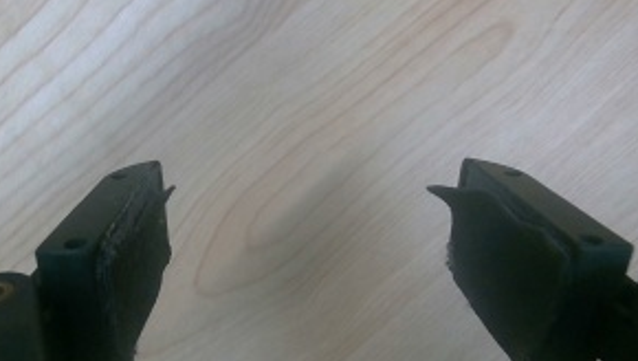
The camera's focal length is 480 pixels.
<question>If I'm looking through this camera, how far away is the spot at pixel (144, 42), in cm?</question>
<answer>Close to 15 cm.</answer>
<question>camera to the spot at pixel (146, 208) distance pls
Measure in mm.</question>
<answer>The spot at pixel (146, 208) sits about 93 mm away.</answer>
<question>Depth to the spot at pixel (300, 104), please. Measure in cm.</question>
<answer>Estimated at 15 cm.</answer>
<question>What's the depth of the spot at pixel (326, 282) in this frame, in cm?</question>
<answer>Roughly 15 cm.</answer>
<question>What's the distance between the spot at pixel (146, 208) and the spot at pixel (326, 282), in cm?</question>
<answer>Around 7 cm, point to point.</answer>
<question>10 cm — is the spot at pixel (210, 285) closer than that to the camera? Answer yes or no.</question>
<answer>No.</answer>
